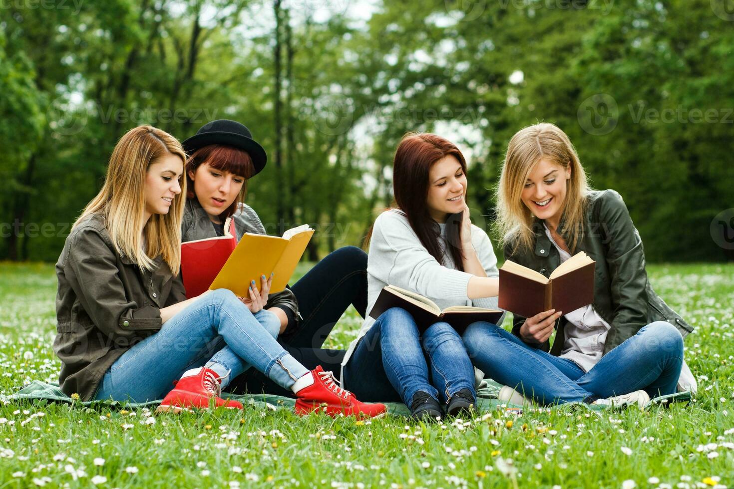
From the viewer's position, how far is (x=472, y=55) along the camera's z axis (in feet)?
80.8

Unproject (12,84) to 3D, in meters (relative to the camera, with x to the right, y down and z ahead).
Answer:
(-8.46, -3.83, 16.16)

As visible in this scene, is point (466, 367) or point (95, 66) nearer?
point (466, 367)

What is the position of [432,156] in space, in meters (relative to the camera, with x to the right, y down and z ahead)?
(0.38, -0.51, 3.92)

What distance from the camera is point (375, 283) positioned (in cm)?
411

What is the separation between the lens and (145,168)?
11.8ft

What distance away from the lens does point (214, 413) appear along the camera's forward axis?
3229 millimetres

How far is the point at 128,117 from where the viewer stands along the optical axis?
23156mm

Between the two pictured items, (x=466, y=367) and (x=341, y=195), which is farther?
(x=341, y=195)

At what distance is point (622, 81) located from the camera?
64.8 feet

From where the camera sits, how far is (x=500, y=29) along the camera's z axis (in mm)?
24484

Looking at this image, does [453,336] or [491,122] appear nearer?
[453,336]

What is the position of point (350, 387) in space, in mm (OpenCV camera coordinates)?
(-97, 833, 3934)

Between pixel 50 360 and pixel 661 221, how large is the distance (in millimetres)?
23183

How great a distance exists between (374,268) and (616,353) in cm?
143

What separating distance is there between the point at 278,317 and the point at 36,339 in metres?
3.25

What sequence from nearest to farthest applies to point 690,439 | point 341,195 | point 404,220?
point 690,439
point 404,220
point 341,195

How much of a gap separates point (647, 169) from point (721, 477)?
929 inches

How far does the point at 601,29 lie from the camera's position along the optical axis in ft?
61.8

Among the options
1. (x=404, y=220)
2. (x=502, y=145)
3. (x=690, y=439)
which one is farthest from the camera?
(x=502, y=145)

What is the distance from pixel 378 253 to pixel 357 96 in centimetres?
2241

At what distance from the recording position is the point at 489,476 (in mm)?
2324

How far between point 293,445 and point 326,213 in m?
30.6
